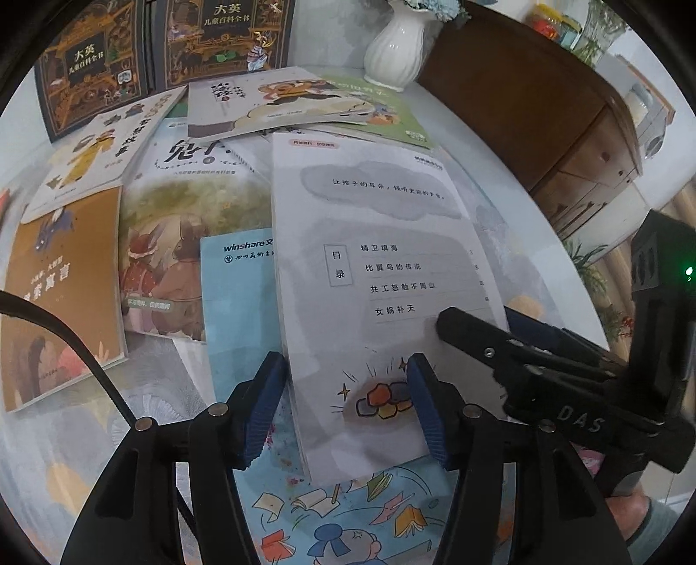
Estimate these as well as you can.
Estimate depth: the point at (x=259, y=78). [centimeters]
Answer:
The point at (x=259, y=78) sits about 26.1 centimeters away.
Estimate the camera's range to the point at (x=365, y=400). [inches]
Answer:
It's 4.7 inches away.
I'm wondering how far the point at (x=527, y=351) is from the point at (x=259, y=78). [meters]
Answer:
They're about 0.402 meters apart.
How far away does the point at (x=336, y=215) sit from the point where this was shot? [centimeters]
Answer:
Its depth is about 15.7 centimeters.
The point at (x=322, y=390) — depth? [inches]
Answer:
Estimated at 4.6 inches.
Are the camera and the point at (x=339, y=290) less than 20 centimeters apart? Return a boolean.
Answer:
True
